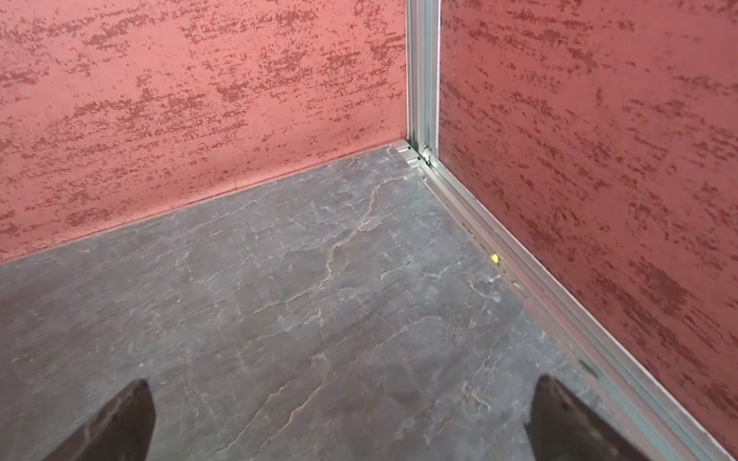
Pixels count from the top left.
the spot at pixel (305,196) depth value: 472 millimetres.
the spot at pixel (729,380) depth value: 288 millimetres.
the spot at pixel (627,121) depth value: 285 millimetres.
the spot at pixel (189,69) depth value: 405 millimetres.
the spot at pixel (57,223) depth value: 452 millimetres.
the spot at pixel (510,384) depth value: 301 millimetres.
